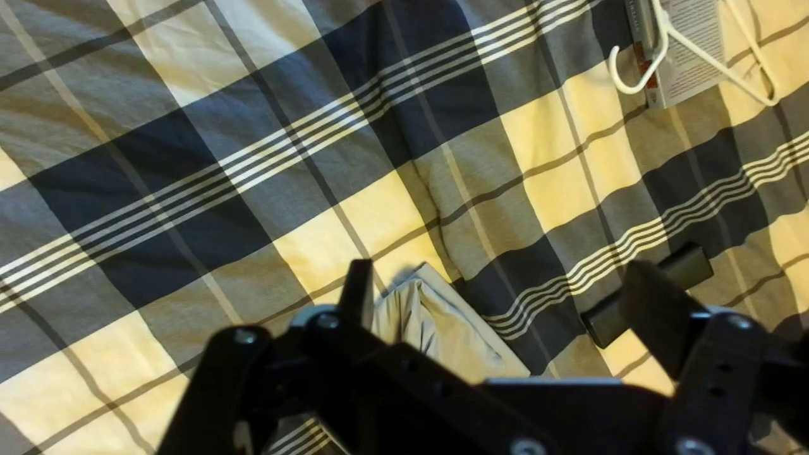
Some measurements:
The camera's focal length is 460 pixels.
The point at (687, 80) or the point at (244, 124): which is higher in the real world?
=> point at (687, 80)
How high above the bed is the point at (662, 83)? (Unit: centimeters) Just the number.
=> 2.3
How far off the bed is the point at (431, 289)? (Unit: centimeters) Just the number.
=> 2.1
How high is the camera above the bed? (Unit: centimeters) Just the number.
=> 50.7
